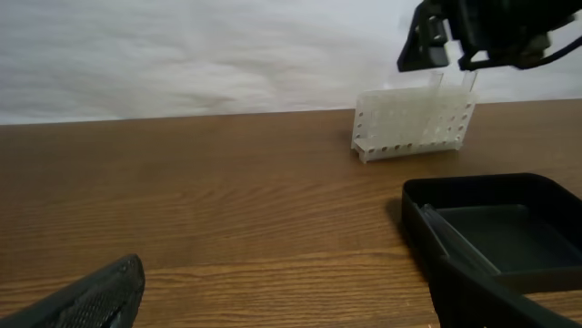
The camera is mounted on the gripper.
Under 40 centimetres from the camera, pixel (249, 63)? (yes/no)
No

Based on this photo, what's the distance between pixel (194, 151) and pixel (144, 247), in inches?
8.1 inches

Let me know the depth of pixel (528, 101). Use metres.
0.667 metres

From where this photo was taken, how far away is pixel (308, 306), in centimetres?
25.9 centimetres

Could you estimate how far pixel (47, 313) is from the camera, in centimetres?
6.2 centimetres

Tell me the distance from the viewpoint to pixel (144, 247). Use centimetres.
31.9 centimetres

